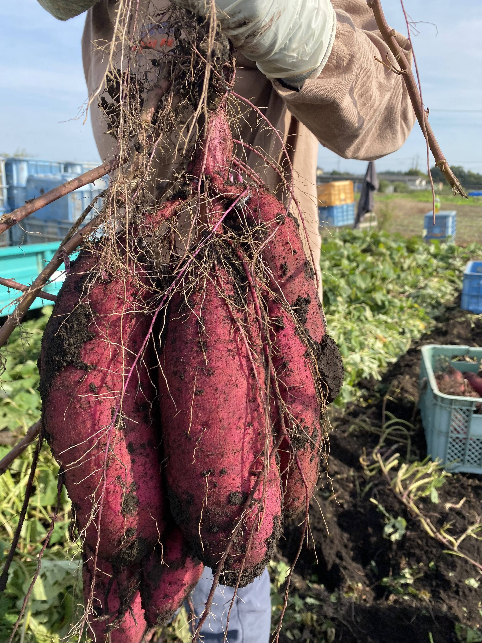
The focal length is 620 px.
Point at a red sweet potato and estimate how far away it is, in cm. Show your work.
Position in the image: (90, 407)
Opposite edges: (85, 250), (121, 561)
Apparent size = √((121 − 85)² + (561 − 250)²) = 313 px
True size ≈ 21.6 cm
Depth = focal length × true size ÷ apparent size = 620 × 21.6 ÷ 313 = 42.8 cm
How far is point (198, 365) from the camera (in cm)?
42.3
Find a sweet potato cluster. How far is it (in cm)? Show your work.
Position in the image: (189, 398)
Opposite edges: (139, 641), (220, 109)
Apparent size = √((220 − 139)² + (641 − 109)²) = 538 px
True size ≈ 37.9 cm
Depth = focal length × true size ÷ apparent size = 620 × 37.9 ÷ 538 = 43.7 cm
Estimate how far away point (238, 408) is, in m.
0.427
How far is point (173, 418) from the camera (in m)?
0.427
